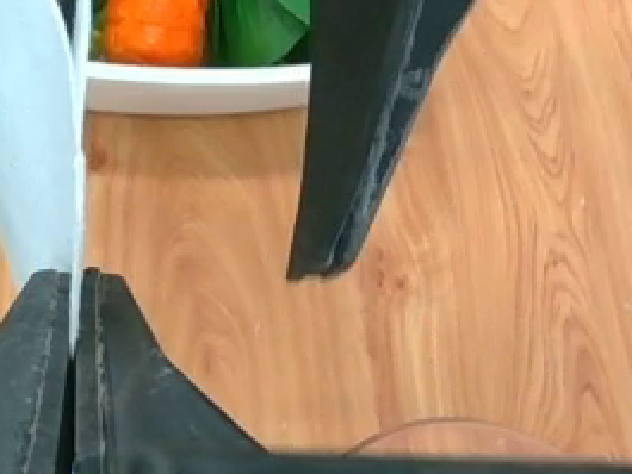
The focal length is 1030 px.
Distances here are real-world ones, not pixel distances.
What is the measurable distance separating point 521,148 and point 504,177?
0.024 m

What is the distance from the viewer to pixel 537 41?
0.676 m

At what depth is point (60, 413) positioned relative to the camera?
0.307 ft

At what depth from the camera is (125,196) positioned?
0.552 meters

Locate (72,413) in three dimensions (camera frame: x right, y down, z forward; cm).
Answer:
(-2.3, 1.7, 9.5)

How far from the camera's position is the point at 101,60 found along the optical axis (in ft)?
1.750

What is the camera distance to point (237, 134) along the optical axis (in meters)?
0.588

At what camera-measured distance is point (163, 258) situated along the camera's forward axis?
0.545m

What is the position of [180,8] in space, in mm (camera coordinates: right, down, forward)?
(-70, -117, 519)

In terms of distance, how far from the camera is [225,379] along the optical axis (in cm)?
53.7

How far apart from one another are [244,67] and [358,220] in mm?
395

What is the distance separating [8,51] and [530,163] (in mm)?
519

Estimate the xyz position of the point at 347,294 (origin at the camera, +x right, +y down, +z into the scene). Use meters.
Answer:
(0.013, 0.030, 0.568)

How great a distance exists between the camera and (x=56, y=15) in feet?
0.466

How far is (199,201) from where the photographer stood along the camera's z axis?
1.853ft

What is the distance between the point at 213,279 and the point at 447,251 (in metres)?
0.134

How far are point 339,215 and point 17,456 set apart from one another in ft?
0.322
